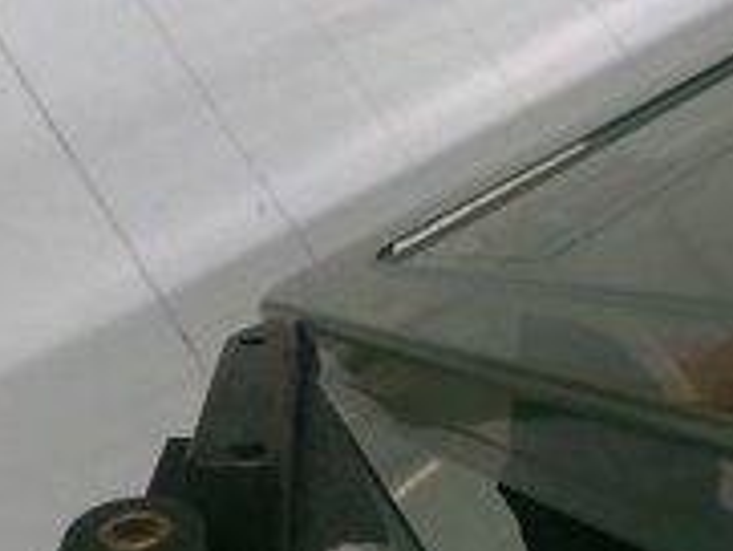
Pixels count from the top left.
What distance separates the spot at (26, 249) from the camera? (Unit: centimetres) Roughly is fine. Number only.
19

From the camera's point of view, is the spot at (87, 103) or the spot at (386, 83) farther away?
spot at (386, 83)

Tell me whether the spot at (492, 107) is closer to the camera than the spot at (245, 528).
no

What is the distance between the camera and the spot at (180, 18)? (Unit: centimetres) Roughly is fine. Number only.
25

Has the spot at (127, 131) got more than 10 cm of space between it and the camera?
yes

